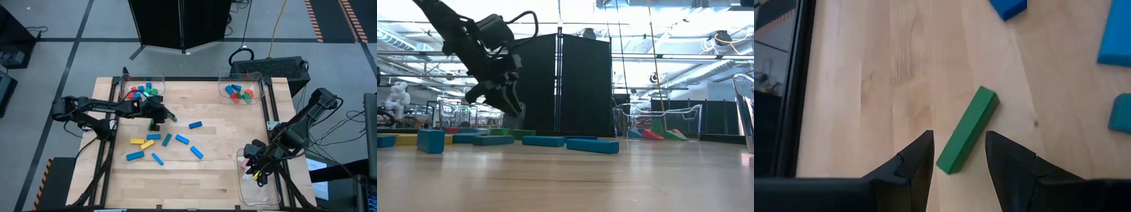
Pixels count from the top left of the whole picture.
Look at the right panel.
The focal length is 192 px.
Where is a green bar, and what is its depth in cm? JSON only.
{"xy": [968, 129], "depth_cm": 15.0}
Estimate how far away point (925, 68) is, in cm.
20.9
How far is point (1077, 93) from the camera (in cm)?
14.6
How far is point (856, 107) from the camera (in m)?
0.237
